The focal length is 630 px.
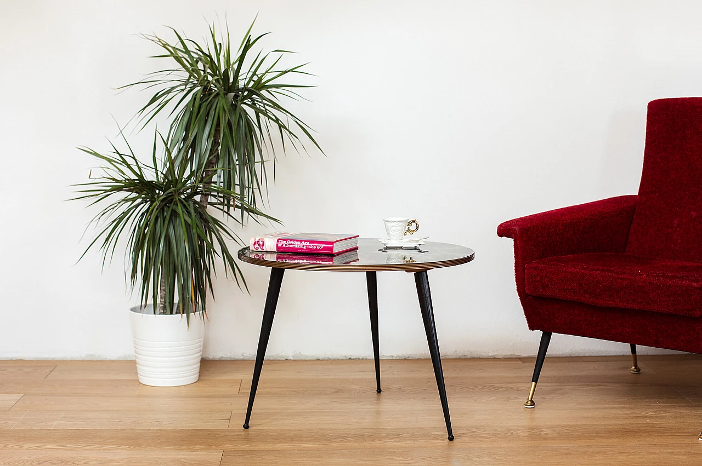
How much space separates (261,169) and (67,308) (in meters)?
1.03

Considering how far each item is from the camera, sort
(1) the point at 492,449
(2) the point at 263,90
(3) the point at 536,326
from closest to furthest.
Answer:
(1) the point at 492,449 → (3) the point at 536,326 → (2) the point at 263,90

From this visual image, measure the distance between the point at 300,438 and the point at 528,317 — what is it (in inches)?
33.8

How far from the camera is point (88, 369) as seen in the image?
2555 millimetres

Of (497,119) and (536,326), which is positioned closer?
(536,326)

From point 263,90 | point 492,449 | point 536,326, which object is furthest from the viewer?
point 263,90

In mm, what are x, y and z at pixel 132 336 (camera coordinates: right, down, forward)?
(-857, 407, 2467)

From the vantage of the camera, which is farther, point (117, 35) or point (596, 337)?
point (117, 35)

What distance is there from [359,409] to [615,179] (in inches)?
62.6

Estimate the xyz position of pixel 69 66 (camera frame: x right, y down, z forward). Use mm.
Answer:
(-1176, -696, 2621)

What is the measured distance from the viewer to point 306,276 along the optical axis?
2766 millimetres

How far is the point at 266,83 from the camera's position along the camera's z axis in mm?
2387

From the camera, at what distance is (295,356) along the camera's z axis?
9.02 feet

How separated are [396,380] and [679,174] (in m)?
1.33

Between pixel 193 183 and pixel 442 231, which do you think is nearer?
pixel 193 183

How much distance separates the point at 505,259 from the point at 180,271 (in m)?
1.42

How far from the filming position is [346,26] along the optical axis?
2.70m

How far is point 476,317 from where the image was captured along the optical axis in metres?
2.81

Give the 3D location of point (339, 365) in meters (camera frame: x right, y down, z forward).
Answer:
(-0.05, 0.56, 2.65)

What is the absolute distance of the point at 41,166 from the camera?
2643 mm

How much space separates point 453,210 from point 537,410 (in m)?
1.00

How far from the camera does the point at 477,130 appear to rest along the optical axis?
9.07ft

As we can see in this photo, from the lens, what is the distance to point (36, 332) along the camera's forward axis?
2676 millimetres
